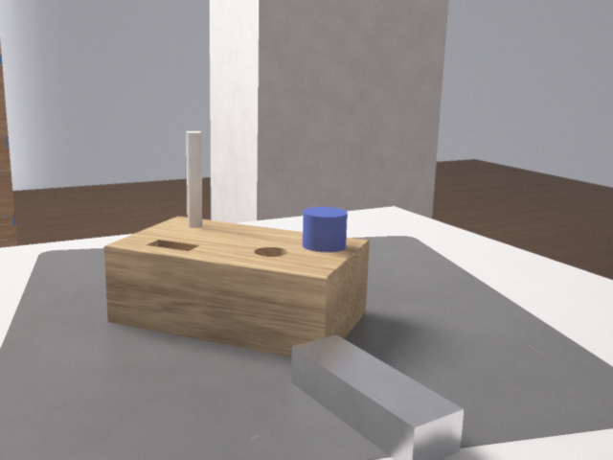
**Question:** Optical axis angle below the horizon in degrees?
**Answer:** 15

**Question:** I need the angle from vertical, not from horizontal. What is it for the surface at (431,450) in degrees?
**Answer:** 0

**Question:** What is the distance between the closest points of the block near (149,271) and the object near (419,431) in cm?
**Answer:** 0.7

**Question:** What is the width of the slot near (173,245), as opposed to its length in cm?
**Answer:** 1.1

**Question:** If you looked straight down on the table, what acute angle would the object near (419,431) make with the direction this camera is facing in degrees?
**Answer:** 34

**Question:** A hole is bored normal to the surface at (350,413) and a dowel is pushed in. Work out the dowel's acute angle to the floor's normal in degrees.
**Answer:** 90

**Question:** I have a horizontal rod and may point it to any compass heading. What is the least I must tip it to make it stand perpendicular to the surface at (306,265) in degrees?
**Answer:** 90

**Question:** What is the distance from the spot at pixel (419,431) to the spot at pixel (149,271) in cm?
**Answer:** 15.0

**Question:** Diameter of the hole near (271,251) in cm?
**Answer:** 1.6

